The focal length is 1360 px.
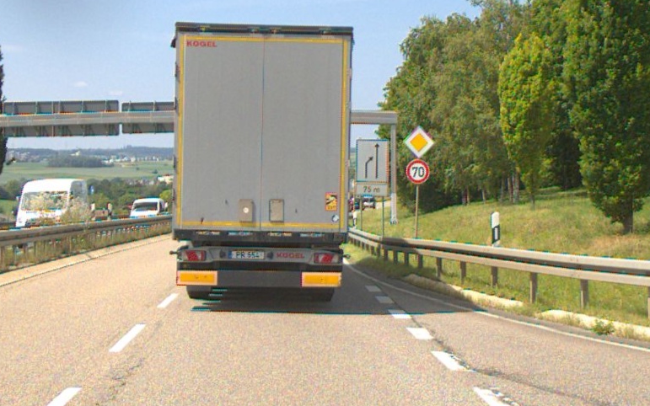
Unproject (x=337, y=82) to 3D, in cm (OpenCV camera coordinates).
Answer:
(17, -160, 1903)

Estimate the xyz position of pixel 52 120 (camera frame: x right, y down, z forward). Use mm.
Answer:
(-15998, -4639, 79689)

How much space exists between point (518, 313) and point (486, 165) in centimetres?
4554

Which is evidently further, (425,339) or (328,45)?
(328,45)

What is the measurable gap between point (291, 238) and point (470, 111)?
45194 millimetres

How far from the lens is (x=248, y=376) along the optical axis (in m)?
12.4

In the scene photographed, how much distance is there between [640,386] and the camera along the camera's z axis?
1209 centimetres

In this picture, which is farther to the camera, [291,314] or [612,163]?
[612,163]

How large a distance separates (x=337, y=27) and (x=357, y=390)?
8.40 metres

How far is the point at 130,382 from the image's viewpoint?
38.9ft

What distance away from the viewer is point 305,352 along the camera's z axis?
14.6 meters

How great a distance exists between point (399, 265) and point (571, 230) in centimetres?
680

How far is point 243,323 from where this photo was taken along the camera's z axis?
59.5 feet

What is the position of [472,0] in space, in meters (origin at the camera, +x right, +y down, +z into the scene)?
(7.11, -9.30, 65.76)

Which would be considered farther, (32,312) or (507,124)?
(507,124)

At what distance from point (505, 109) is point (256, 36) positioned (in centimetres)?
3528

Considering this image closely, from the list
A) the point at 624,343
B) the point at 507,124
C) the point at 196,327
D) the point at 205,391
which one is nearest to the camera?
the point at 205,391

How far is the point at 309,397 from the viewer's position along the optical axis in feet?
36.4

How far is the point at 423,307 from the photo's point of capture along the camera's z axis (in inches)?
835

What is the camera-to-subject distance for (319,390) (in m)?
11.6

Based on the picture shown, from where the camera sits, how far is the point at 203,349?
1465 centimetres

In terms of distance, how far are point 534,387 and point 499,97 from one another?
42.1m

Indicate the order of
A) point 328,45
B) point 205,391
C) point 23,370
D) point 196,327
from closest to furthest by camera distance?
1. point 205,391
2. point 23,370
3. point 196,327
4. point 328,45
